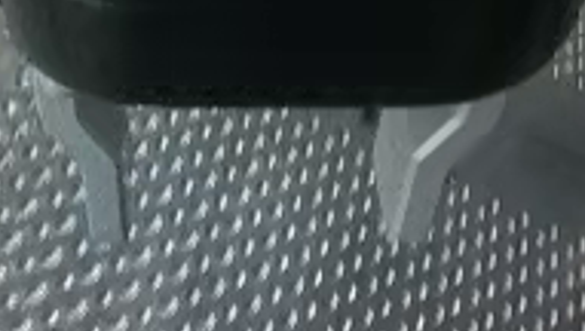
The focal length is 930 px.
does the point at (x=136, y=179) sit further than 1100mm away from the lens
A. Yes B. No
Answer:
B.
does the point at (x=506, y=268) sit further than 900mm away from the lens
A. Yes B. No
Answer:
B.
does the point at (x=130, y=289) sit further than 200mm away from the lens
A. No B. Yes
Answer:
B.
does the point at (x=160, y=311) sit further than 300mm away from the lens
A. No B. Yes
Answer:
B.
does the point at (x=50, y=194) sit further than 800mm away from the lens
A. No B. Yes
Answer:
A.
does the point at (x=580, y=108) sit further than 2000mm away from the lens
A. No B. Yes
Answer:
A.
